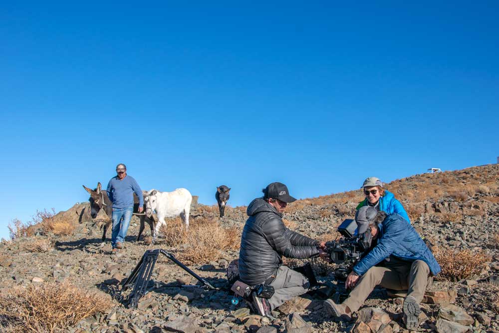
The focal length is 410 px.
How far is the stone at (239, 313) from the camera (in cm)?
572.7
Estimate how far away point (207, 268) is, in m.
8.773
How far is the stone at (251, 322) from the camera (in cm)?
531.6
